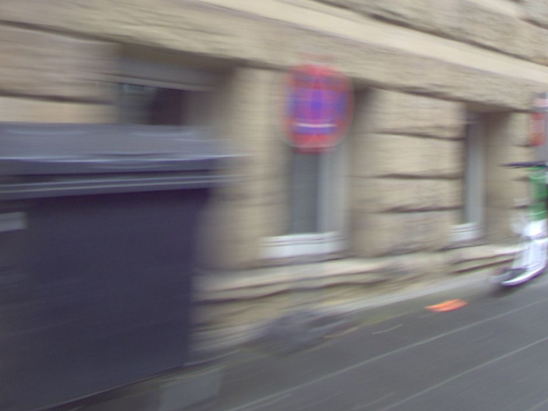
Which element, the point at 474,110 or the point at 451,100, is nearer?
the point at 451,100

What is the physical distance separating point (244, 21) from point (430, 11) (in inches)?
92.2

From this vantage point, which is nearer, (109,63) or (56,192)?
(56,192)

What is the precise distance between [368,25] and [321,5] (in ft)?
1.87

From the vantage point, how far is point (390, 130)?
5627mm

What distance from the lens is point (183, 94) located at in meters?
5.21

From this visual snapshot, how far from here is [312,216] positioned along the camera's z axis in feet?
20.5

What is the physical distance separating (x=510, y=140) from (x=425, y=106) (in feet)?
6.10

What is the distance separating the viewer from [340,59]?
16.6 feet

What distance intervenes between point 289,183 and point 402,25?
1.81m

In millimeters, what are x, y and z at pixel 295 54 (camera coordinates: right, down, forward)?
(162, -1093, 4615)

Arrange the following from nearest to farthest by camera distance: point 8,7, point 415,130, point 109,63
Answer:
point 8,7, point 109,63, point 415,130

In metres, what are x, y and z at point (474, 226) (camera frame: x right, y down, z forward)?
(2.39, 0.24, 7.44)

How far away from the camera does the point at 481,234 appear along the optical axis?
748 cm

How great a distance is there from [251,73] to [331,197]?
5.77 ft

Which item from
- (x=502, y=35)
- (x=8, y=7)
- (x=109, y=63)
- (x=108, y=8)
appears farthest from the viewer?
(x=502, y=35)

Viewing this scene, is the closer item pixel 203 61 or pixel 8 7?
pixel 8 7

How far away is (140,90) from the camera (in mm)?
5071

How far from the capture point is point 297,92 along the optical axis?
4.06 m

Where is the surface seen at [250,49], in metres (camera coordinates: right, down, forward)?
(-0.17, -1.11, 4.49)

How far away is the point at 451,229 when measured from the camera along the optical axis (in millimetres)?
7141

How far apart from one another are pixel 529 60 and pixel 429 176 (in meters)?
2.37

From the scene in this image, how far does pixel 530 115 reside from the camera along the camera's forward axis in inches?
281
